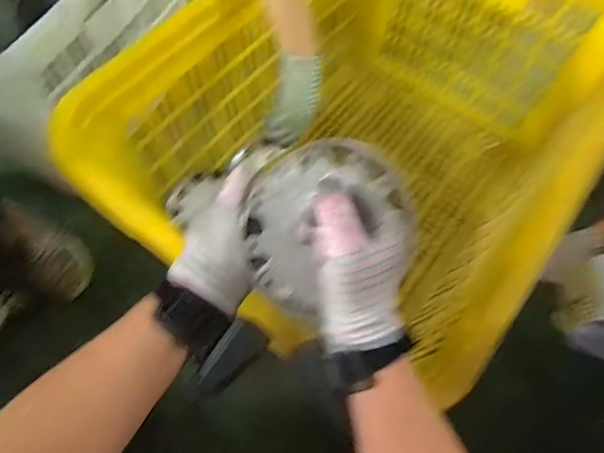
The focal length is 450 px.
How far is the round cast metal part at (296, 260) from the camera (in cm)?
40.9
